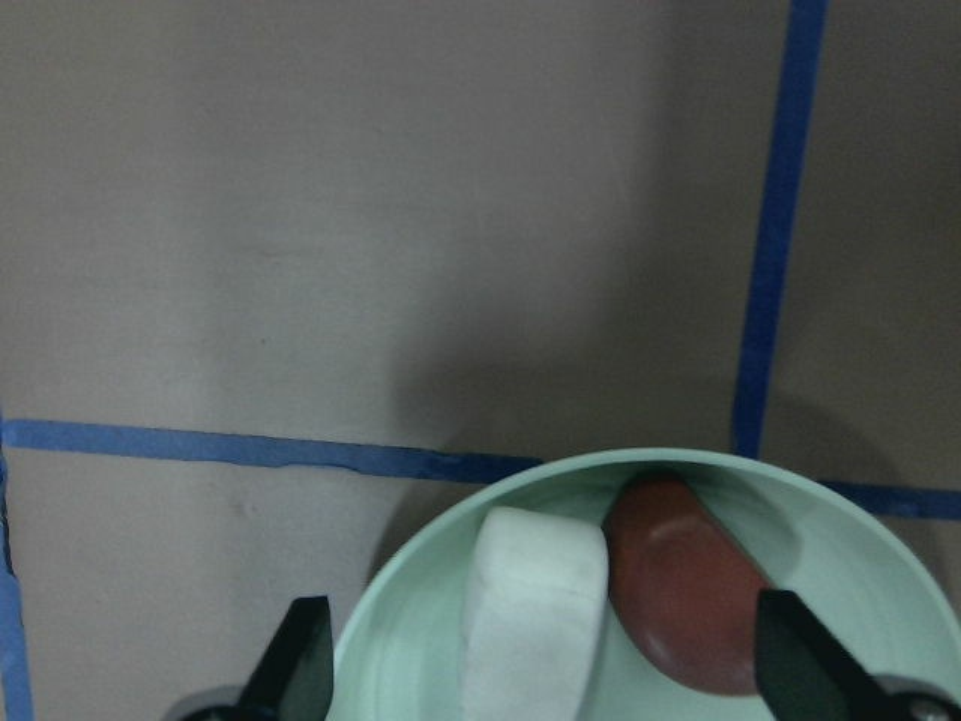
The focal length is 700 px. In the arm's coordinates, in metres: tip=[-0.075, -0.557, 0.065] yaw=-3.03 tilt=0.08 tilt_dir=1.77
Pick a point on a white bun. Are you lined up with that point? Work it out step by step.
White bun: at (533, 609)
Going straight down, the gripper lands at: (532, 568)
Error right in the image ≈ 0.001 m
Error up in the image ≈ -0.010 m
Image right, in the arm's axes = (cos(yaw), sin(yaw)) = (cos(-3.03), sin(-3.03)) = (-0.994, -0.111)
Image up, in the arm's axes = (-sin(yaw), cos(yaw)) = (0.111, -0.994)
Move = error right × image right + error up × image up = 0.001 × (-0.994, -0.111) + (-0.010) × (0.111, -0.994) = (-0.002, 0.010) m
Target = tip + move = (-0.075, -0.557) + (-0.002, 0.010) = (-0.077, -0.547) m
Length of the move = √((-0.002)² + 0.010²) = 0.010 m
Lined up (within 0.02 m)? 0.010 < 0.02, so yes
